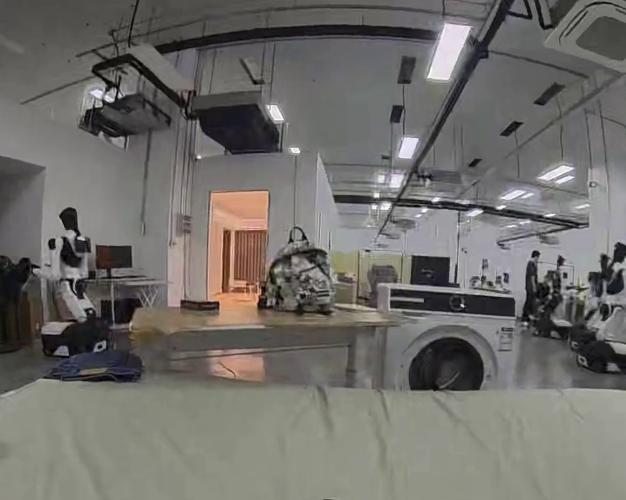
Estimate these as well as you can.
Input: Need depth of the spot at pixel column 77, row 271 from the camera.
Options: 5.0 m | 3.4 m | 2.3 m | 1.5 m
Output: 3.4 m
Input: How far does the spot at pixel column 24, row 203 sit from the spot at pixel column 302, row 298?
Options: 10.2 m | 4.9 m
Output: 4.9 m
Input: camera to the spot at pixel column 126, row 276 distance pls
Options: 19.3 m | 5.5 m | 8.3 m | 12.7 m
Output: 5.5 m
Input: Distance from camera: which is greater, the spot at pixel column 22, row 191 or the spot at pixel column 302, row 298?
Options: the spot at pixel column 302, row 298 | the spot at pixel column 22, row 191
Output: the spot at pixel column 22, row 191
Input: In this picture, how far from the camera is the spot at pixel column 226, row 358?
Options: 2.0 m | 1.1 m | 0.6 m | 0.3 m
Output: 1.1 m
